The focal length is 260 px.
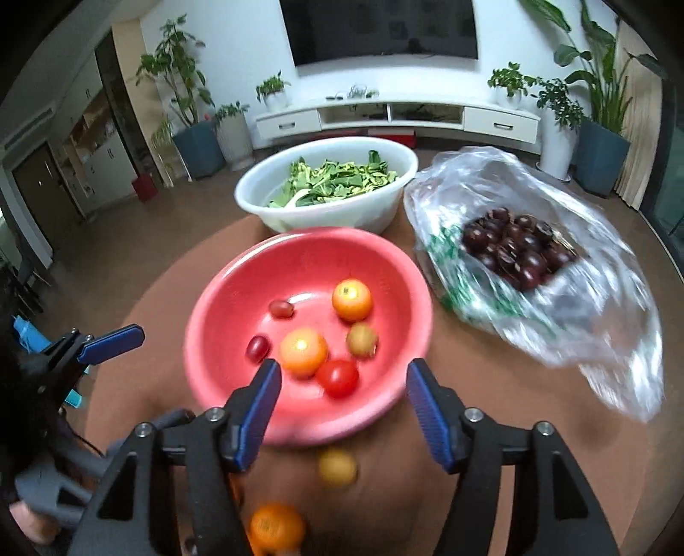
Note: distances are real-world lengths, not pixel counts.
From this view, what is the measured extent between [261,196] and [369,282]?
0.218 m

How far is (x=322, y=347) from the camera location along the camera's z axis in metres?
0.202

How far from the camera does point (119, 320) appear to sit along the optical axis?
3.446ft

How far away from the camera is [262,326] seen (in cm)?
25.5

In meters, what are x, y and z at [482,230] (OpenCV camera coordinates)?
(0.148, -0.071, 0.245)

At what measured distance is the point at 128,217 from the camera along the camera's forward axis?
204.4 centimetres

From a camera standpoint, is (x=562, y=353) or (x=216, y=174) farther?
(x=216, y=174)

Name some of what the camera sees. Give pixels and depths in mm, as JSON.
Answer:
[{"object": "red bowl", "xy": [214, 334], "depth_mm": 207}]

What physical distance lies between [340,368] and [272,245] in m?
0.141

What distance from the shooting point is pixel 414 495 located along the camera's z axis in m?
0.142

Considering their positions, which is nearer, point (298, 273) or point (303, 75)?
point (298, 273)

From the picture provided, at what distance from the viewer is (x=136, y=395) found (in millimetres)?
219

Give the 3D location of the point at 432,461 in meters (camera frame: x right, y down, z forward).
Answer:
(0.066, 0.121, 0.157)

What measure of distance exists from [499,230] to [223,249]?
386mm

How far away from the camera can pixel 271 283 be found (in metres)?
0.263

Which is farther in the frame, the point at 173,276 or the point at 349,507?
the point at 173,276

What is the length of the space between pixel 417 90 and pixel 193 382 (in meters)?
2.138

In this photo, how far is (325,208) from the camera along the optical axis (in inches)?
9.10
